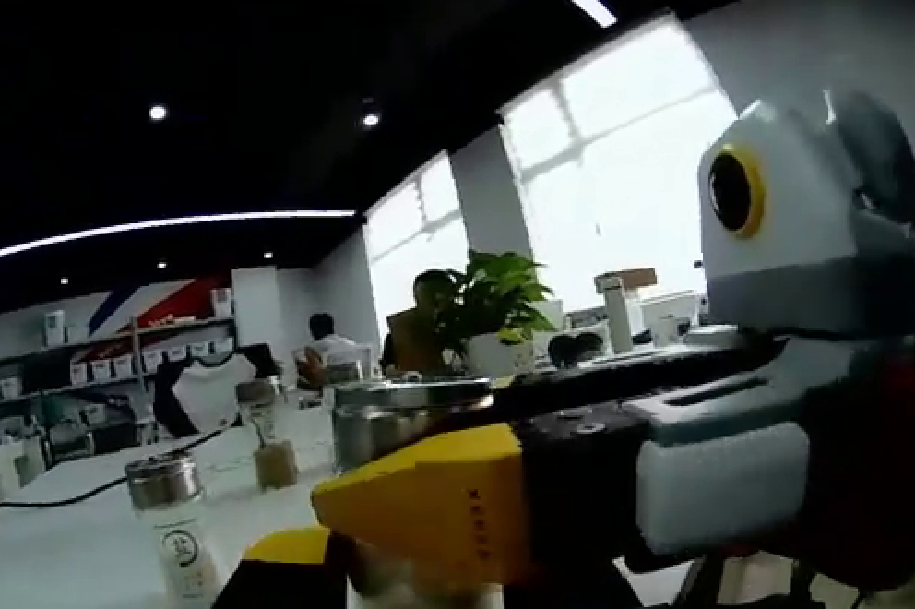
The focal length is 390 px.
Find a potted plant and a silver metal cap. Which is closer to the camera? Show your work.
Potted plant: pixel (486, 314), depth ≈ 100.0 cm
Silver metal cap: pixel (163, 480), depth ≈ 15.6 cm
Compare the depths: 15.6 < 100.0
Closer to the camera: silver metal cap
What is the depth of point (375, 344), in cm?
466.2
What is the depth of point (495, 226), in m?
2.929
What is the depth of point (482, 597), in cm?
8.7
